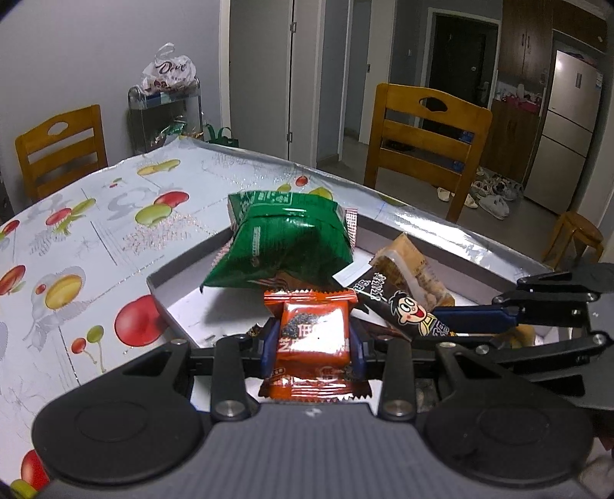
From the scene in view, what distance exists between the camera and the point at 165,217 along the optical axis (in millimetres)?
335

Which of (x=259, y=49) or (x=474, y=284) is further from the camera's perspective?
(x=259, y=49)

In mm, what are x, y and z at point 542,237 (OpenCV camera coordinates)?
(2015, -164, 1878)

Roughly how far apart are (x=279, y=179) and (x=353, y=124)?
124.47 inches

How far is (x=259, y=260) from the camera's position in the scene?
19.2 cm

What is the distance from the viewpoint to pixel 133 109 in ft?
3.46

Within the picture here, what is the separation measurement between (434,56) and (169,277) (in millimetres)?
4212

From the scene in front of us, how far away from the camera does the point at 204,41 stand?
3.859 feet

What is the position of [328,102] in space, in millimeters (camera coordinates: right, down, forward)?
(150, -1340, 2238)

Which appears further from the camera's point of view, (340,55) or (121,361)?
(340,55)

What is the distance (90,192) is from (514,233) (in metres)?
2.52

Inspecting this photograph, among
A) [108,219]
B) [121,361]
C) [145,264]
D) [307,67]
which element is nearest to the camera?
[121,361]

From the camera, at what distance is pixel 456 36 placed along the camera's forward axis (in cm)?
252.0

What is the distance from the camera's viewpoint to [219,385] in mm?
70

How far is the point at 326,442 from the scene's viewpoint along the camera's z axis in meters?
0.05

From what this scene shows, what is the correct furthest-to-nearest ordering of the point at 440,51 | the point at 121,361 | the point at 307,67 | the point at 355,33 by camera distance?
the point at 440,51 > the point at 355,33 > the point at 307,67 > the point at 121,361

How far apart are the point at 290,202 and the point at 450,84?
4.05 metres

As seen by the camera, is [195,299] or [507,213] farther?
[507,213]

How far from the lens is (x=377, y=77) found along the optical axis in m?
2.80

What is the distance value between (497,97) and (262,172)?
3.53 meters

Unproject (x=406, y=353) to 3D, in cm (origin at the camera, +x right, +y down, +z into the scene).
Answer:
(3.3, 3.4, 9.2)

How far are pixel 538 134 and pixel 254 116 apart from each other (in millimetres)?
3025

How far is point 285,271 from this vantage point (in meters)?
0.21
